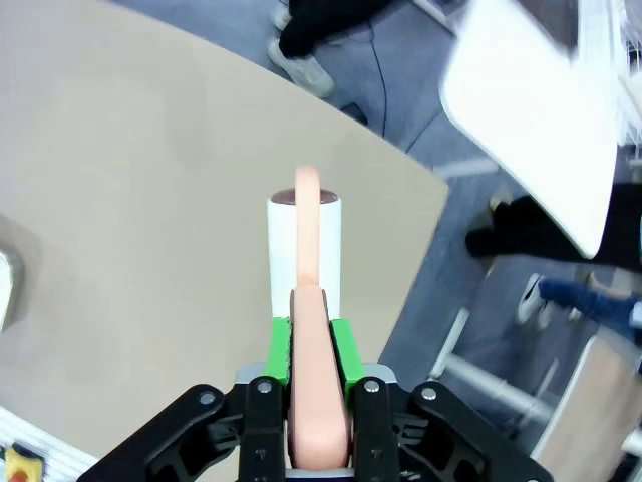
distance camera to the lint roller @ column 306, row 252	181mm
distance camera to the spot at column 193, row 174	425mm
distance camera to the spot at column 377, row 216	512mm
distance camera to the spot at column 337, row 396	109mm
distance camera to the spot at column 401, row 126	1469mm
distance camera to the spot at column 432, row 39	1498mm
